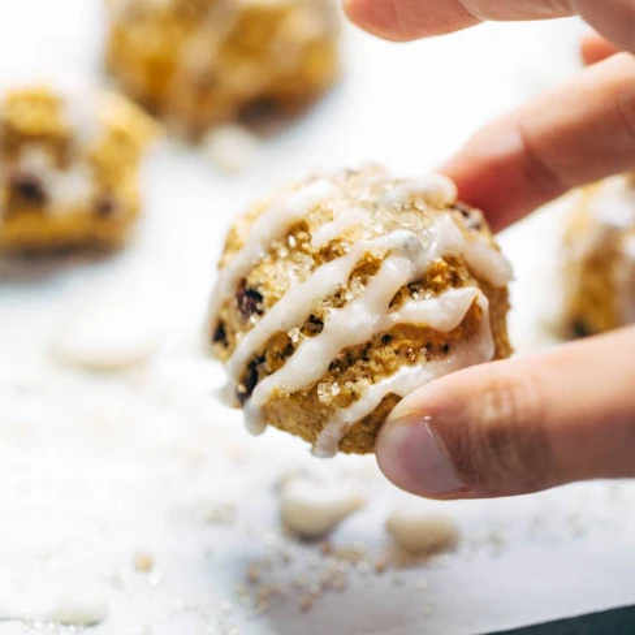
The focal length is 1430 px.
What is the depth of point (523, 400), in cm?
17.8
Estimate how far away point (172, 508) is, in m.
0.24
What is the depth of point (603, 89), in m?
0.22
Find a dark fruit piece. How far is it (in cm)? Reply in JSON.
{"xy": [249, 302], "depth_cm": 20.6}
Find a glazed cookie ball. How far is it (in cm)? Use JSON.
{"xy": [354, 302], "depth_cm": 19.5}
